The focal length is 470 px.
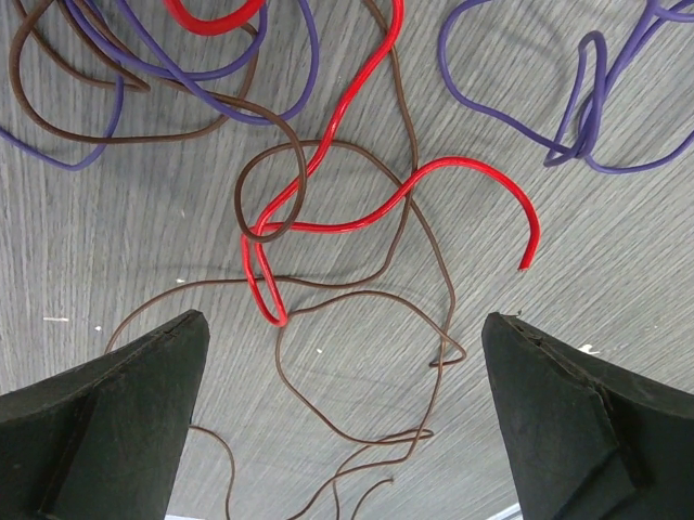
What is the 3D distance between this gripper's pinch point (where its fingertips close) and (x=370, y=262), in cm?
4.1

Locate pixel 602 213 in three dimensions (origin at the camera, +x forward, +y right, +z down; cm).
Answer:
(16.6, 9.3, -1.7)

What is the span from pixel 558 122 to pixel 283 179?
9.0 centimetres

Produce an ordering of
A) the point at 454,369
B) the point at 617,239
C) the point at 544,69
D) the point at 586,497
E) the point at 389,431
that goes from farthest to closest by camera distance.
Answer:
the point at 389,431 → the point at 454,369 → the point at 617,239 → the point at 544,69 → the point at 586,497

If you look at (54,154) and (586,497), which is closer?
(586,497)

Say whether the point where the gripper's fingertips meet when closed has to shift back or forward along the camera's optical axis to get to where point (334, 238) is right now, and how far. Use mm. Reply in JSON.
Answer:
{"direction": "forward", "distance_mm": 27}

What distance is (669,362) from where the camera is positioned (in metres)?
0.230

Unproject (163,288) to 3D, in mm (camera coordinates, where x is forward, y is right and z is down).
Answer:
(198, -77, 12)

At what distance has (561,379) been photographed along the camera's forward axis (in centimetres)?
9.3

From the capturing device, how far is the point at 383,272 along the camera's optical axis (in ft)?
0.599

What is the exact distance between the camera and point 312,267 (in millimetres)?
187

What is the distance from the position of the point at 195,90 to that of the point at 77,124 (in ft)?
0.218

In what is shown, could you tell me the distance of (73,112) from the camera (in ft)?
0.470

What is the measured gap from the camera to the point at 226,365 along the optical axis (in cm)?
23.7

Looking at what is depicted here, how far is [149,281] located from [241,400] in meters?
0.098

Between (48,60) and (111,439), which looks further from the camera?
(48,60)

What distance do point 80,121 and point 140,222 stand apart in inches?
1.59

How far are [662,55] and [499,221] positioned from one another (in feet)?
0.226

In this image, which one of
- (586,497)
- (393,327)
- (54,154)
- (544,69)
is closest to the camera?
(586,497)

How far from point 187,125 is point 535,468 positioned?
13.5 centimetres

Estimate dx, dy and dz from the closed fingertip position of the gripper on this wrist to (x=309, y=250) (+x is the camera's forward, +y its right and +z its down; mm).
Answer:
(32, -16, -22)

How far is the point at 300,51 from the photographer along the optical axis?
0.130m

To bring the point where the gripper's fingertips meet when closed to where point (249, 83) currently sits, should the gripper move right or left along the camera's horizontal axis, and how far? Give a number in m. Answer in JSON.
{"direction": "left", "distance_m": 0.029}

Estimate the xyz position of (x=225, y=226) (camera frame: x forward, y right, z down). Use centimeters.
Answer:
(17.4, -4.5, -1.2)

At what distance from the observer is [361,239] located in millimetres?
177

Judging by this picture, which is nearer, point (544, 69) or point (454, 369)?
point (544, 69)

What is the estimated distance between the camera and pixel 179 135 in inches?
5.72
